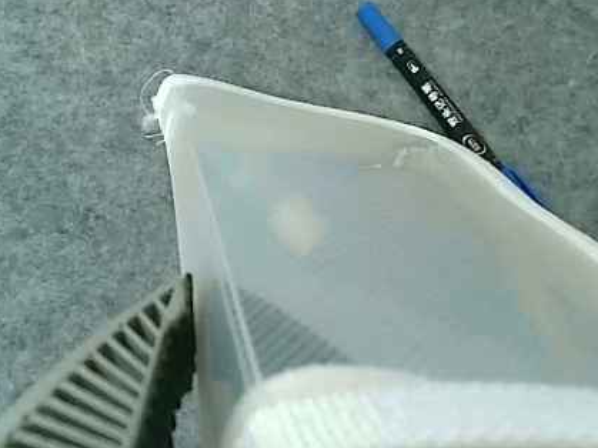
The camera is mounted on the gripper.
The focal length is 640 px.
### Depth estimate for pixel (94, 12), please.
approximately 0.315 m

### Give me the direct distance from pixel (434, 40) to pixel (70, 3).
approximately 0.181 m

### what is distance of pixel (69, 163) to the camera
approximately 0.298 m

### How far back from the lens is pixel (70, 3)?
approximately 0.315 m

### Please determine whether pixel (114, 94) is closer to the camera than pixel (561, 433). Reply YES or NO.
NO

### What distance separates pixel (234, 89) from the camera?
approximately 0.306 m

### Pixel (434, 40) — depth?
approximately 0.322 m

